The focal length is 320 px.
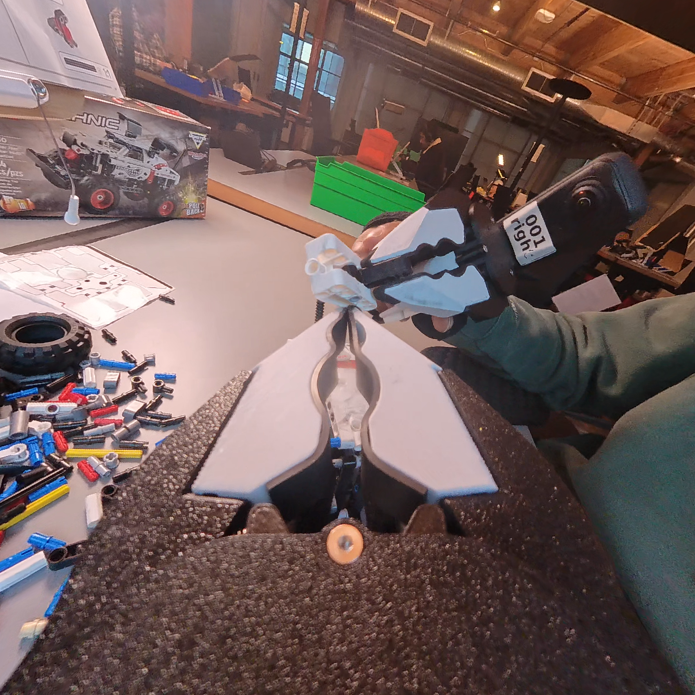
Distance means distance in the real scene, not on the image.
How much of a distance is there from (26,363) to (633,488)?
458 millimetres

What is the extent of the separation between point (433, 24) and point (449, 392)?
23.387 ft

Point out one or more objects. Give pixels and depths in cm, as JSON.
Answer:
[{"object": "toy box", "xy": [96, 164], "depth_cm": 40.8}]

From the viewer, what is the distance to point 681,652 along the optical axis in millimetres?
185

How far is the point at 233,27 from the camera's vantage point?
332.2 cm

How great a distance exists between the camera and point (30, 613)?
145 mm

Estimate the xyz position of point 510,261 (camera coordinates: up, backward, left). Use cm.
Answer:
(6.8, -24.5, -12.9)

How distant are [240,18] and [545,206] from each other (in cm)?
485.5

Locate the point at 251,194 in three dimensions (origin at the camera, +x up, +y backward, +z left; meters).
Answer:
(0.326, -0.672, 0.202)

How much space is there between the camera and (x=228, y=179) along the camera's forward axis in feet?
2.312

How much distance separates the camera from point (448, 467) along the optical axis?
69 mm

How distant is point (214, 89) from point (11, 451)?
3.713m

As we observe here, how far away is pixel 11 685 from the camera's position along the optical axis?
43 millimetres

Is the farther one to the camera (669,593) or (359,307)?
(669,593)

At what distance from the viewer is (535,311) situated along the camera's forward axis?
367 mm

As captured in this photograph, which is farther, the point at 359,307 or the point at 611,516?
the point at 611,516

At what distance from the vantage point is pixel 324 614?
0.147ft

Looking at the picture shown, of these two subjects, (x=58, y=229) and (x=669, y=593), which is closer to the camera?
(x=669, y=593)
